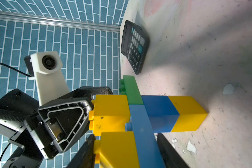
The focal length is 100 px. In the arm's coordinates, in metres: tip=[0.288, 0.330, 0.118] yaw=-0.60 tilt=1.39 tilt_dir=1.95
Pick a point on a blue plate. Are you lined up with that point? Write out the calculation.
Blue plate: pixel (144, 136)
Spot straight below the gripper: (218, 130)
Error right in the picture ≈ 0.015 m (measured parallel to the ground, though from here the point appears left of the landing spot)
Error up in the picture ≈ 0.005 m (measured parallel to the ground, though from here the point appears below the landing spot)
Picture right, in the arm's axes = (cos(yaw), sin(yaw)) = (cos(-0.60), sin(-0.60)) = (0.825, -0.565)
Picture up, in the arm's axes = (-sin(yaw), cos(yaw)) = (0.565, 0.825)
Move = error right · picture right + error up · picture up = 0.015 · (0.825, -0.565) + 0.005 · (0.565, 0.825) = (0.015, -0.004) m
Target = tip + move = (0.288, 0.330) + (0.015, -0.004) = (0.303, 0.326) m
Length of the move = √(0.015² + (-0.004)²) = 0.016 m
Lined up (within 0.02 m)? 0.016 < 0.02, so yes
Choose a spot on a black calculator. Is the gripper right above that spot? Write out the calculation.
Black calculator: pixel (135, 46)
Spot straight below the gripper: (218, 130)
Error right in the picture ≈ -0.206 m
Error up in the picture ≈ 0.173 m
Picture right, in the arm's axes = (cos(yaw), sin(yaw)) = (cos(-0.60), sin(-0.60)) = (0.825, -0.565)
Picture up, in the arm's axes = (-sin(yaw), cos(yaw)) = (0.565, 0.825)
Move = error right · picture right + error up · picture up = -0.206 · (0.825, -0.565) + 0.173 · (0.565, 0.825) = (-0.072, 0.259) m
Target = tip + move = (0.288, 0.330) + (-0.072, 0.259) = (0.216, 0.589) m
Length of the move = √((-0.072)² + 0.259²) = 0.269 m
Lined up (within 0.02 m)? 0.269 ≥ 0.02, so no
